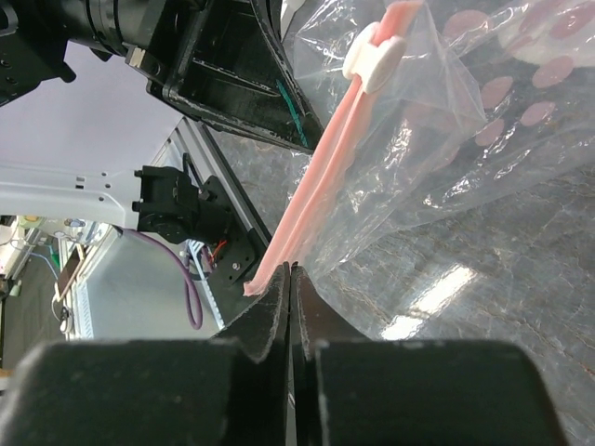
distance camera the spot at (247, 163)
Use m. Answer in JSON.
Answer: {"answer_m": 0.58}
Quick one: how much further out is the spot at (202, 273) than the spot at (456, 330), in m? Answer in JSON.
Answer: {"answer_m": 0.26}
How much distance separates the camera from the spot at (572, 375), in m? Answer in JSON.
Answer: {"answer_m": 0.27}
